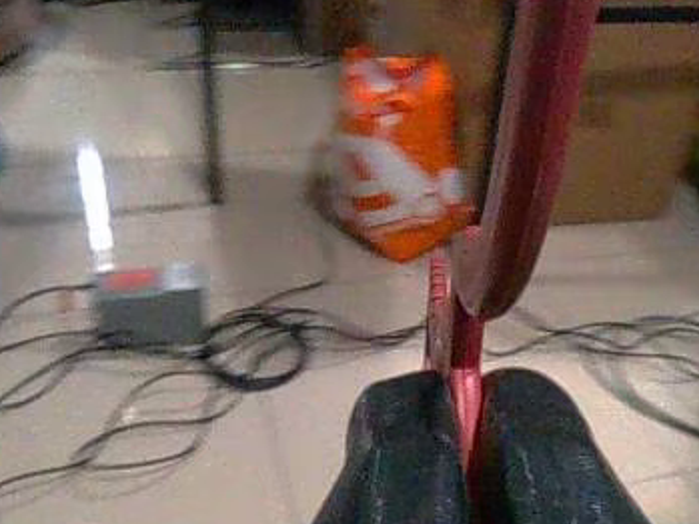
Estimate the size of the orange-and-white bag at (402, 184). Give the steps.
Real span ~ 34.0 cm
Opposite edges: (402, 57), (402, 261)
Apparent span = 261 - 57 = 204 px
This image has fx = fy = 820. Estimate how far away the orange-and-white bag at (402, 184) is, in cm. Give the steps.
Depth = focal length * real span / apparent span = 820 * 34.0 / 204 = 136.7 cm
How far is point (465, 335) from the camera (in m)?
0.094
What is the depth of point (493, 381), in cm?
8.8
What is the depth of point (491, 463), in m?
0.076
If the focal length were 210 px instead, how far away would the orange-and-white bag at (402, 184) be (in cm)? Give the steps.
Depth = focal length * real span / apparent span = 210 * 34.0 / 204 = 35.0 cm
